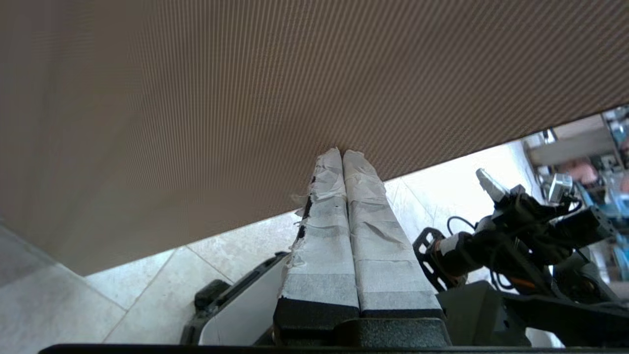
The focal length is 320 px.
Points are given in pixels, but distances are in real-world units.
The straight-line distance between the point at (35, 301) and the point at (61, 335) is 0.081 meters.
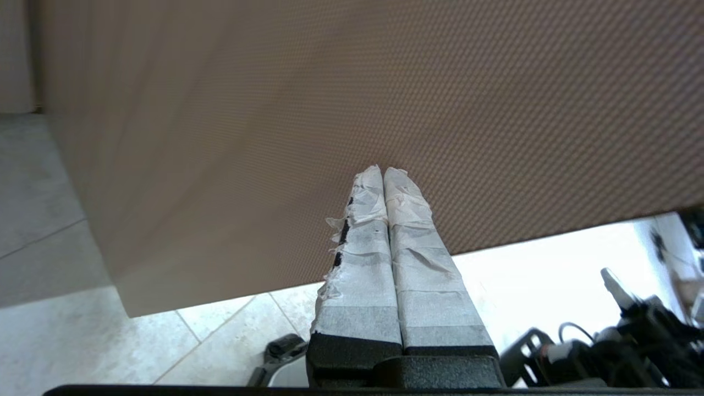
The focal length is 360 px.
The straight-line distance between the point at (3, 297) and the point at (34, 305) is 0.043 meters.
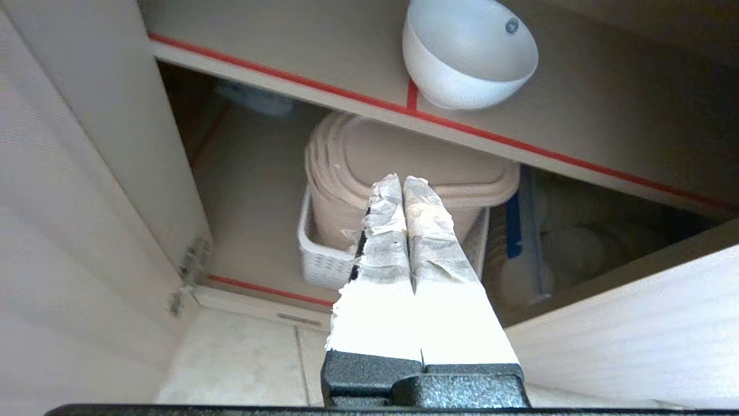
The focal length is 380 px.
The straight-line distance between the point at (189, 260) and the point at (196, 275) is 0.034 meters.
